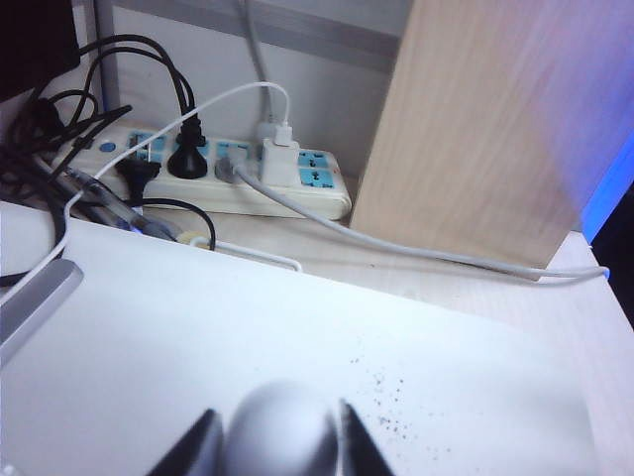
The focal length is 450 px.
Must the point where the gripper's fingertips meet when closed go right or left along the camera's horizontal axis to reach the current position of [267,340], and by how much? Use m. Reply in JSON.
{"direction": "left", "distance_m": 0.024}

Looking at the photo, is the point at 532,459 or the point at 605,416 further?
the point at 605,416

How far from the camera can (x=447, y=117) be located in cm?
37.6

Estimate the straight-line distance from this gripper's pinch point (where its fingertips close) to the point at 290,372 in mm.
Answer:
155

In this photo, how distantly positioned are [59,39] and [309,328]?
0.752 feet

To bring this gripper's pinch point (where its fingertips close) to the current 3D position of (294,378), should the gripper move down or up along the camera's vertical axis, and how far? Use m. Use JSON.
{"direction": "down", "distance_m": 0.037}

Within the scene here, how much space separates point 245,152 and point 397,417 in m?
0.276

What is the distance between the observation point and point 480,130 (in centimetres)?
38.0

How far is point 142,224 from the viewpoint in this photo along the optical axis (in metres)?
0.329

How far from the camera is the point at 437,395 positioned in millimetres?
254

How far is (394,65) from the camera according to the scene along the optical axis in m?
0.360

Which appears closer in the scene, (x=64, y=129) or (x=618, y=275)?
(x=64, y=129)

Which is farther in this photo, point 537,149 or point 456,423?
point 537,149

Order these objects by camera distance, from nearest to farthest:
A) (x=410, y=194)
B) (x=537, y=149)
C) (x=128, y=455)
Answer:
(x=128, y=455) → (x=537, y=149) → (x=410, y=194)

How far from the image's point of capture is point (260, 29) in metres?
0.475

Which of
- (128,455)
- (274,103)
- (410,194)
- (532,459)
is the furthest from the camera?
(274,103)

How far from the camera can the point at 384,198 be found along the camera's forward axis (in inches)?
16.77

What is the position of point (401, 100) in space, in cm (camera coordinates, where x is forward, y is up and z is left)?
(37.2, 11.5, -6.3)

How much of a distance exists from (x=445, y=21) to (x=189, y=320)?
27.8 cm

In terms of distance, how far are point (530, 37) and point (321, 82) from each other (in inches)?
8.93

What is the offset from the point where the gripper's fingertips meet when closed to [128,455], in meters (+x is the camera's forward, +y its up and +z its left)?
(0.100, -0.056, 0.076)

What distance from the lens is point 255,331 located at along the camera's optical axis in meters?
0.262

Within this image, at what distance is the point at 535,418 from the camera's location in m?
0.255

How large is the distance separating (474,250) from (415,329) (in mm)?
189

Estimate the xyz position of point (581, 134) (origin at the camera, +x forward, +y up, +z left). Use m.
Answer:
(0.372, 0.086, -0.210)

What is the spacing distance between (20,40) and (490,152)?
342 millimetres

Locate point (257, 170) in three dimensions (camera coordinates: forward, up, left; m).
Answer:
(0.432, 0.067, 0.066)
